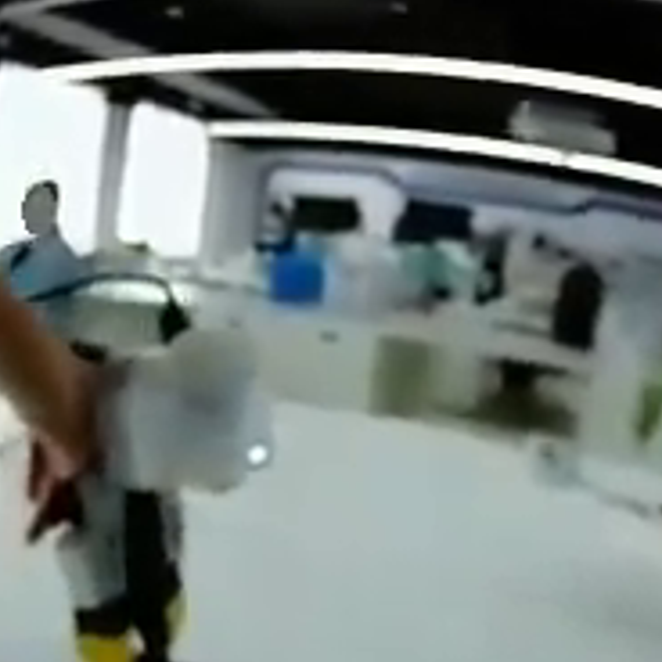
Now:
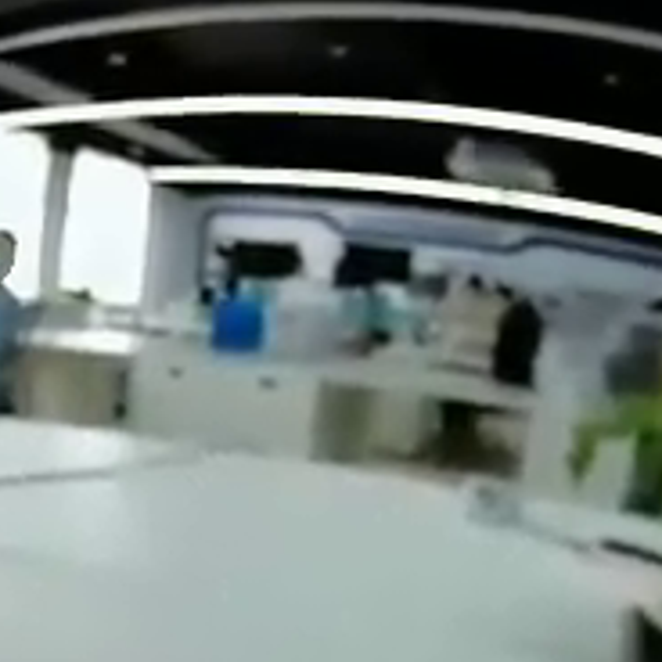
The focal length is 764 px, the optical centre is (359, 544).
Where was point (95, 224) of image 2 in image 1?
[153, 177]
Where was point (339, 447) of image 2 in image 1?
[399, 402]
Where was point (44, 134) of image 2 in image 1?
[102, 87]
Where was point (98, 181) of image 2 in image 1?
[157, 135]
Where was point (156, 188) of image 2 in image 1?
[215, 143]
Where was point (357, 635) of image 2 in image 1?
[416, 593]
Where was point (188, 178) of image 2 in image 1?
[247, 132]
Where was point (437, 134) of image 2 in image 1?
[498, 94]
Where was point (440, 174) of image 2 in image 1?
[502, 134]
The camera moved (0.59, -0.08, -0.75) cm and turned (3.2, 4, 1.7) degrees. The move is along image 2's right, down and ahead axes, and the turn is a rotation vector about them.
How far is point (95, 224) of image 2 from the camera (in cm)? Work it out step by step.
In image 1: (153, 177)
Lens distortion: too large to triangulate
Depth ≈ 466.2 cm
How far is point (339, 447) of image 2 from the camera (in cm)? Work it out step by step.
In image 1: (399, 402)
Lens distortion: small
Without the rotation = (399, 402) rotated by (-3.2, -4, -1.7) degrees = (342, 446)
Parallax in x = 342 − 339 = 3 px, too small to triangulate
Depth ≈ 309.8 cm
